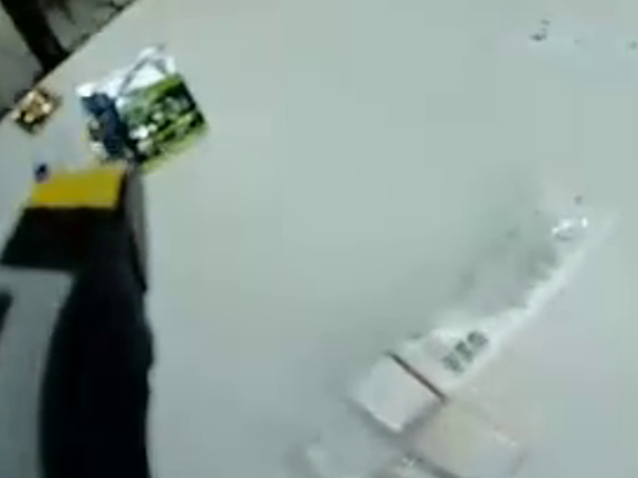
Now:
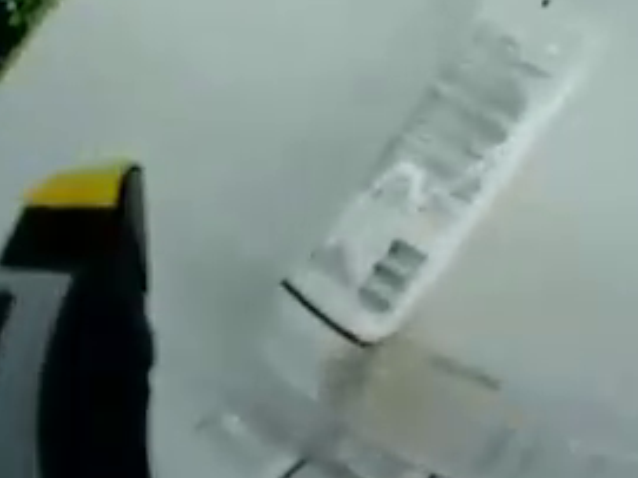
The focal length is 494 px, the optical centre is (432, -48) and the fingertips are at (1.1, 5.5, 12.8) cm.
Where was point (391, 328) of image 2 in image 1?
[460, 384]
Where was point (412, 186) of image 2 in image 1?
[482, 299]
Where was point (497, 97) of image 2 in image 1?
[541, 253]
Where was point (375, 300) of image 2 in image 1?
[454, 364]
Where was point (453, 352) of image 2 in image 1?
[498, 414]
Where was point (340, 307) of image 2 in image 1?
[427, 367]
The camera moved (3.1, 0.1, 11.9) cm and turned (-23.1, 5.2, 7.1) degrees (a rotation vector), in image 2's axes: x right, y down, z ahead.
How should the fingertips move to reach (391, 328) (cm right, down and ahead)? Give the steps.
In image 1: (460, 384)
Lens distortion: too large to triangulate
Depth by eye ≈ 13.6 cm
Right of the camera ≈ -1.4 cm
Down from the camera ≈ 13.2 cm
Offset = (right, down, depth) − fingertips = (-1.4, 13.2, 13.6) − (1.1, 5.5, 12.8) = (-2.5, 7.7, 0.8) cm
Would the fingertips close on that exact spot? no
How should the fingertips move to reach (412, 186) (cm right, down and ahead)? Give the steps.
In image 1: (482, 299)
Lens distortion: too large to triangulate
Depth by eye ≈ 17.9 cm
Right of the camera ≈ -0.8 cm
Down from the camera ≈ 9.2 cm
Offset = (right, down, depth) − fingertips = (-0.8, 9.2, 17.9) − (1.1, 5.5, 12.8) = (-1.9, 3.7, 5.1) cm
Would the fingertips close on that exact spot? no
